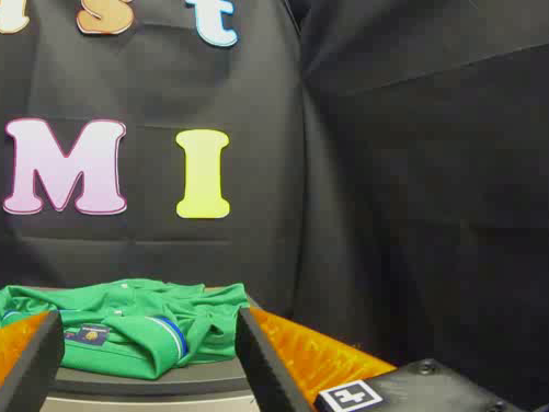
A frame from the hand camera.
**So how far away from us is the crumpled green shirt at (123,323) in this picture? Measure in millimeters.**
About 309 mm from the camera.

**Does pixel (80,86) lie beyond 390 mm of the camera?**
Yep.

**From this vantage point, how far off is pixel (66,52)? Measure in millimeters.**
I'd say 862 mm.

